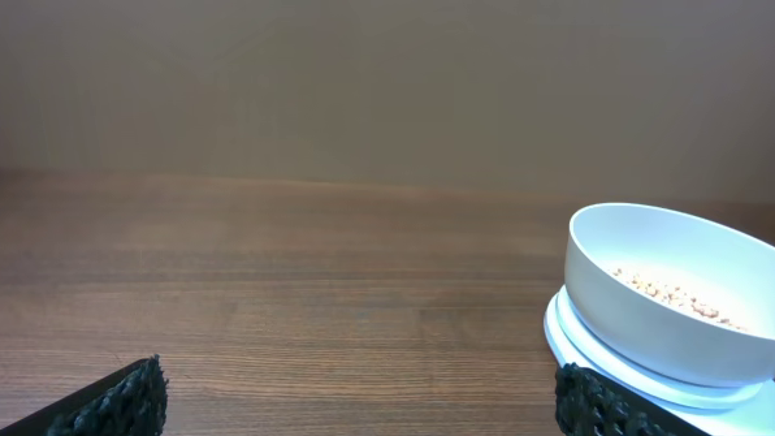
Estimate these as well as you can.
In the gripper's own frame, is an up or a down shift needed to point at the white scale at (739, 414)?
down

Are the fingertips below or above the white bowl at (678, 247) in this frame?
below

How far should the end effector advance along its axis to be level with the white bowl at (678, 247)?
about 25.1 centimeters

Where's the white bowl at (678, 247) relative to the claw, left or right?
right

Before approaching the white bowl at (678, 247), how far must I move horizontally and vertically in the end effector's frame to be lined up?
26.6 centimeters to the right and 9.7 centimeters down

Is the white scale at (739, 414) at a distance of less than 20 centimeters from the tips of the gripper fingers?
no

